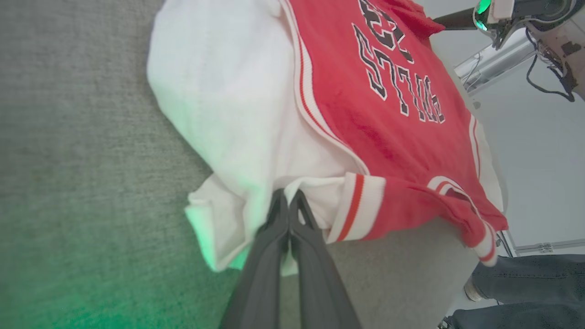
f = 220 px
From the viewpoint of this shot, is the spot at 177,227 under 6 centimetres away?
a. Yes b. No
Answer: b
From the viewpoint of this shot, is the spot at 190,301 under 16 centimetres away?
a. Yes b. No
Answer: a
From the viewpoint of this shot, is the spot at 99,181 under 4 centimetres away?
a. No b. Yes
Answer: a
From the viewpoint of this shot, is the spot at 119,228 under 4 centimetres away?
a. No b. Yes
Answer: a
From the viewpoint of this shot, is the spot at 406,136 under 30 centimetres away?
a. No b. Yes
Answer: b
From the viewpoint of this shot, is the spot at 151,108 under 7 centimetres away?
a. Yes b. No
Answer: b
